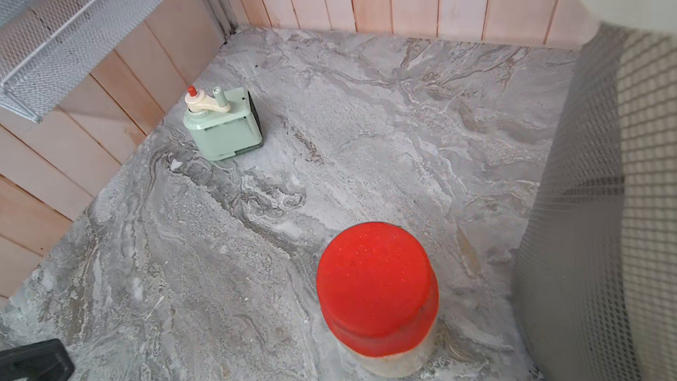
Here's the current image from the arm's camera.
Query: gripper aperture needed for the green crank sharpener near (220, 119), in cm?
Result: ~8.7 centimetres
